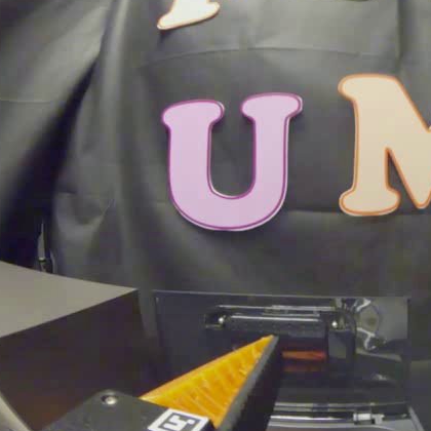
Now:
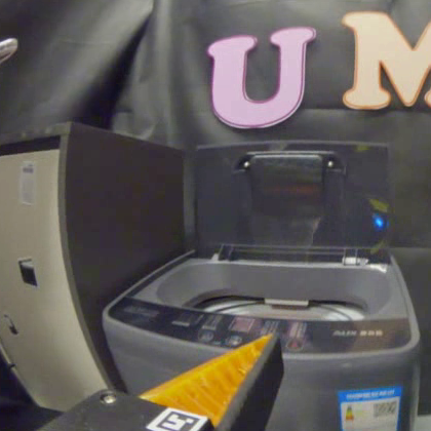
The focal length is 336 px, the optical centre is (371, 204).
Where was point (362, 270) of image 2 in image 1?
[379, 430]
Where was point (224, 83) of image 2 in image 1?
[184, 167]
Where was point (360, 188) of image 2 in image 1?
[374, 349]
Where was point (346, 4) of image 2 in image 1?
[340, 59]
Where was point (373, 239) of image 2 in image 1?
[390, 394]
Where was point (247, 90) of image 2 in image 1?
[214, 179]
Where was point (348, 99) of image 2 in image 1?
[346, 202]
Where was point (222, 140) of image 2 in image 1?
[185, 244]
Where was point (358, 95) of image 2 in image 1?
[359, 198]
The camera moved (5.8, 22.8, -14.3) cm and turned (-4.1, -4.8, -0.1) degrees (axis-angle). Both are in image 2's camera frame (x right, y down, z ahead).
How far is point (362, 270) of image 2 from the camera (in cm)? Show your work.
In image 1: (379, 430)
Lens distortion: too large to triangulate
Depth by eye: about 56.2 cm
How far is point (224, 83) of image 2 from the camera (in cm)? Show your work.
In image 1: (184, 167)
Lens distortion: too large to triangulate
Depth by eye: about 76.4 cm
